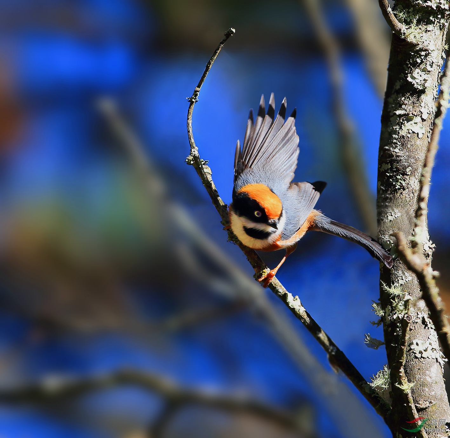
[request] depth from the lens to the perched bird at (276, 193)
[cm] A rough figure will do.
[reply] 26
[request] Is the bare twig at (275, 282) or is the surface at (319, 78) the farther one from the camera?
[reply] surface at (319, 78)
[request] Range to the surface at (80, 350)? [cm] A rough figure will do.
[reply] 33
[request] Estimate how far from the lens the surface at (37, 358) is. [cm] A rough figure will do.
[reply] 32
